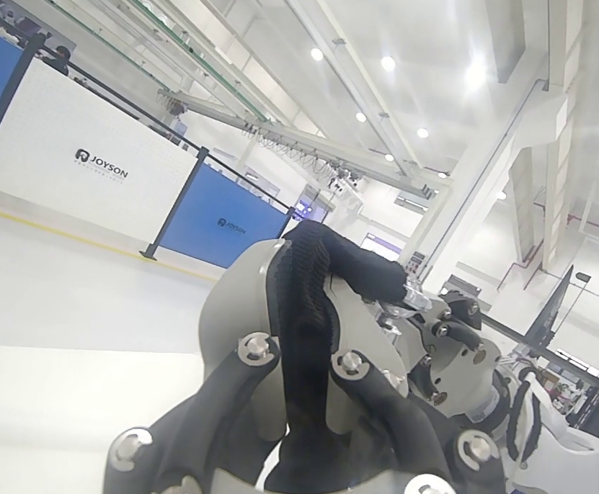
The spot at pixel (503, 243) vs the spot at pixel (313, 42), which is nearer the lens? spot at pixel (313, 42)
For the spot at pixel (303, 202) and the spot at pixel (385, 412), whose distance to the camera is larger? spot at pixel (303, 202)
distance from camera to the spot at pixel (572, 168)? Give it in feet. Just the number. 18.1
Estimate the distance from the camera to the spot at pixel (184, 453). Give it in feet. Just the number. 0.2
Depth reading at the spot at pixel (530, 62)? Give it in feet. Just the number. 14.0
